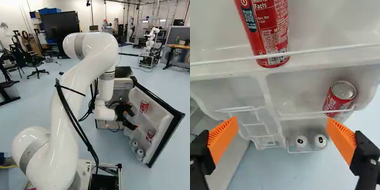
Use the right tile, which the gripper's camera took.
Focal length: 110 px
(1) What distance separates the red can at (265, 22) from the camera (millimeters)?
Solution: Estimated at 115 millimeters.
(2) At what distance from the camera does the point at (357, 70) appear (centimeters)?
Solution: Around 23.7 centimeters.
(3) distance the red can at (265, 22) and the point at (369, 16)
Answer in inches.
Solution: Straight line: 6.5 inches.
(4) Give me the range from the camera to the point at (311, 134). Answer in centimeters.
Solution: Close to 51.7 centimeters.
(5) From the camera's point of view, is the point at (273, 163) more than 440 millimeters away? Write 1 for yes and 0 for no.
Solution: 1
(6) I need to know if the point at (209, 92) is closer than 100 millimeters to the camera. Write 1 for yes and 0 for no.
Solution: 0
